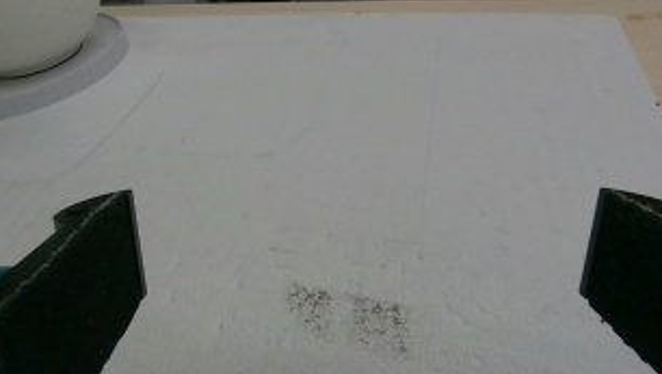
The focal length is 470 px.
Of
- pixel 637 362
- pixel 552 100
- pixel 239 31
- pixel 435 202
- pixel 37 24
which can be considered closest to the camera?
pixel 637 362

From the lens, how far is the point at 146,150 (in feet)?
0.93

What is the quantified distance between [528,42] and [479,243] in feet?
0.65

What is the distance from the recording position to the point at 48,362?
2.43 inches

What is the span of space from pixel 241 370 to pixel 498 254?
0.12 metres

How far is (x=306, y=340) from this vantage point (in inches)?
7.10

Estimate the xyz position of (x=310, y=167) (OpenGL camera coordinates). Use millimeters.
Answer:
(-11, 11, -257)

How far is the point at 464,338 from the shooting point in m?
0.18

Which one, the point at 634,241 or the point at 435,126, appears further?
the point at 435,126

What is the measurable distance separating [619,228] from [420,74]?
0.813ft

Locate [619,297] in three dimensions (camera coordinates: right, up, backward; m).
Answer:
(0.053, -0.020, -0.087)

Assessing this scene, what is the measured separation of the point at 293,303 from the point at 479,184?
0.363 feet

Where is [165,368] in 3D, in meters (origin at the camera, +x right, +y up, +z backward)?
(-0.063, -0.069, -0.176)

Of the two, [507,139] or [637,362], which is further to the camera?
[507,139]

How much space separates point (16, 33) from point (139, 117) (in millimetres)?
103

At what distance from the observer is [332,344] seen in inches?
7.03

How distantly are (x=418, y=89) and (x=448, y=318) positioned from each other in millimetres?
168

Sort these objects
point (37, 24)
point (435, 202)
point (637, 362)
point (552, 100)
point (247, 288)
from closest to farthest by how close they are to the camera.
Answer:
1. point (637, 362)
2. point (247, 288)
3. point (435, 202)
4. point (552, 100)
5. point (37, 24)

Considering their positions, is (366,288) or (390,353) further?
(366,288)

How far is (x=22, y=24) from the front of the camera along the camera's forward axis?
30.8cm

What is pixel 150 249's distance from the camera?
0.22 metres

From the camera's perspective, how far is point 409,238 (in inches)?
8.43

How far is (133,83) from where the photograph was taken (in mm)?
350
